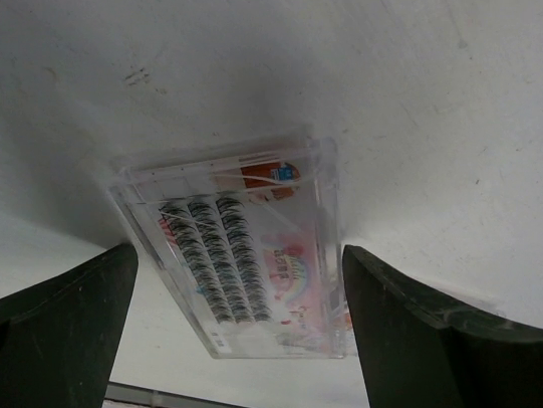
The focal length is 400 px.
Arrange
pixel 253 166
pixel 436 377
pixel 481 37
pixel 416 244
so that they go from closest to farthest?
1. pixel 436 377
2. pixel 481 37
3. pixel 253 166
4. pixel 416 244

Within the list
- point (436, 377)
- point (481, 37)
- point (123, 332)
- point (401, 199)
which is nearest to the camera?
point (436, 377)

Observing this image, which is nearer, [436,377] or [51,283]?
[436,377]

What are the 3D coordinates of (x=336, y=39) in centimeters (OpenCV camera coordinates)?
(1.5, -3.8, 9.3)

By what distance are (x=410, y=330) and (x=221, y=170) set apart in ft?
0.217

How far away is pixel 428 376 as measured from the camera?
0.252 feet

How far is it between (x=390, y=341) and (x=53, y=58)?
103 millimetres

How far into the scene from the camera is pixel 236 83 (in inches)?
3.86

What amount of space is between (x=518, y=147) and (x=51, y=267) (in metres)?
0.172

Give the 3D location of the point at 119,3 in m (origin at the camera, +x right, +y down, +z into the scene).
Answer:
(-0.031, -0.041, 0.080)

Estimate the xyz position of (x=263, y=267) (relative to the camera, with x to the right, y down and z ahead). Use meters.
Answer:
(-0.003, 0.025, 0.154)

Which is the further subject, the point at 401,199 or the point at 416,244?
the point at 416,244

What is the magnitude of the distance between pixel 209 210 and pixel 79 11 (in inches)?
2.67

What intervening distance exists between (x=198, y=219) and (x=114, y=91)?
2.01 inches

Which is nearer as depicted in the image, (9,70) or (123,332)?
(9,70)

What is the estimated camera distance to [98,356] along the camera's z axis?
11.2cm

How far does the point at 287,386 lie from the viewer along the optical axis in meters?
0.314

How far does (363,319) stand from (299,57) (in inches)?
3.04

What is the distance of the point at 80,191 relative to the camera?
0.119m

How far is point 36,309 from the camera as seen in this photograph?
8.2 cm

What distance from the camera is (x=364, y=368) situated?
0.120 metres

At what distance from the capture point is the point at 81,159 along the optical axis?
109 millimetres

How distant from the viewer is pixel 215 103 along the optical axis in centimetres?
10.1
